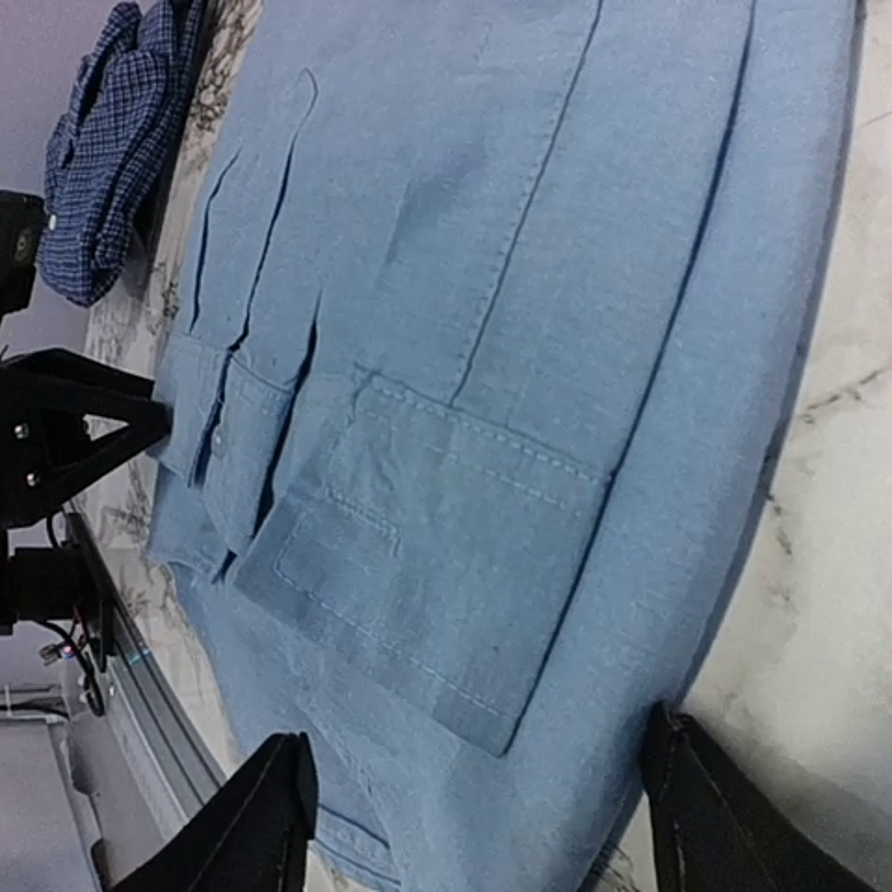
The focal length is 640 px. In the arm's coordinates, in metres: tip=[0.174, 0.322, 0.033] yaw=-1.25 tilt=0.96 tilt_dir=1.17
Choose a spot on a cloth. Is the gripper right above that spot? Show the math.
Cloth: at (504, 264)
Where the gripper would land: (538, 744)
Error right in the image ≈ -0.007 m
Error up in the image ≈ 0.088 m
Image right, in the arm's axes = (cos(yaw), sin(yaw)) = (cos(-1.25), sin(-1.25)) = (0.315, -0.949)
Image up, in the arm's axes = (-sin(yaw), cos(yaw)) = (0.949, 0.315)
Move = error right * image right + error up * image up = -0.007 * (0.315, -0.949) + 0.088 * (0.949, 0.315) = (0.081, 0.034) m
New position = tip + move = (0.174, 0.322) + (0.081, 0.034) = (0.255, 0.356) m
Distance to move = sqrt(0.081^2 + 0.034^2) = 0.088 m
Lined up (within 0.02 m)? 0.088 >= 0.02, so no
